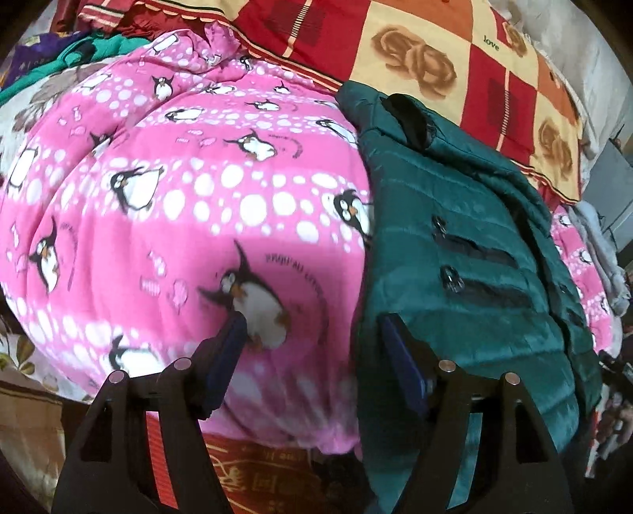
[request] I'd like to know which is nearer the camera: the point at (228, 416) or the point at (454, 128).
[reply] the point at (228, 416)
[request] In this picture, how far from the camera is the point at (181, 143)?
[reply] roughly 180 millimeters
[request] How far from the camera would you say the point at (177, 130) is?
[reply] roughly 196 millimeters
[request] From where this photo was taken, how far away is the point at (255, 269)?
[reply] roughly 135 millimeters
